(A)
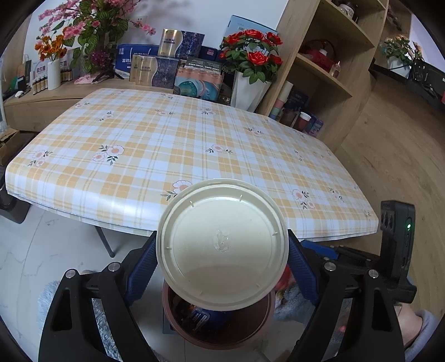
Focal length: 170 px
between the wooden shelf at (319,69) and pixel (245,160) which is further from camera the wooden shelf at (319,69)
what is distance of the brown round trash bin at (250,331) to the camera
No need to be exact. 285 millimeters
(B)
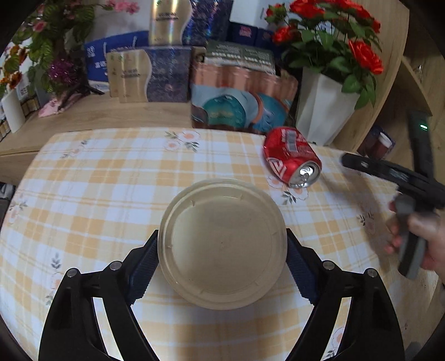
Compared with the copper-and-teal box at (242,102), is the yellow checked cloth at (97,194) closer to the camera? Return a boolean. true
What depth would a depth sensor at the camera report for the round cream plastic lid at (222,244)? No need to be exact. 113 millimeters
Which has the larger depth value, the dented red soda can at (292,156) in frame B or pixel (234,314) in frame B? the dented red soda can at (292,156) in frame B
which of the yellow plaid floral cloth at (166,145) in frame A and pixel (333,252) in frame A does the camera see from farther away the yellow plaid floral cloth at (166,145) in frame A
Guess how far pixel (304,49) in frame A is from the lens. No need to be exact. 668 millimeters
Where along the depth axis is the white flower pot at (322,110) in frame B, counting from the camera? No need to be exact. 323 millimeters
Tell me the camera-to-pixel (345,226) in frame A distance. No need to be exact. 373 millimeters
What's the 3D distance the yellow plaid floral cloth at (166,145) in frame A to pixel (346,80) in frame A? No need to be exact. 1018 millimeters
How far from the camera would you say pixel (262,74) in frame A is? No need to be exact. 557 millimeters
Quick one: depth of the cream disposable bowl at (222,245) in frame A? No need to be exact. 113 millimeters
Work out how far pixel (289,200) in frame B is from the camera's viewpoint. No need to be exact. 227 millimeters
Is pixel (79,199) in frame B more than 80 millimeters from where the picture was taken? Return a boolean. true
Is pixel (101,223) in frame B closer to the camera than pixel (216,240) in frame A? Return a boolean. false
